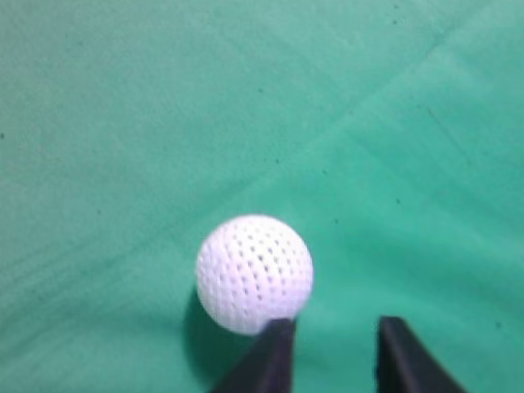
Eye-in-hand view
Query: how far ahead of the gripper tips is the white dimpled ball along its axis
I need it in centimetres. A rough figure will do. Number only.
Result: 4
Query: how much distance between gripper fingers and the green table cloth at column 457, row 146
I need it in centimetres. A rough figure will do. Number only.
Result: 13
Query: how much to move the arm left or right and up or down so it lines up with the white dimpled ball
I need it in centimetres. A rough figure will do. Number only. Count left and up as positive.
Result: (3, 0)
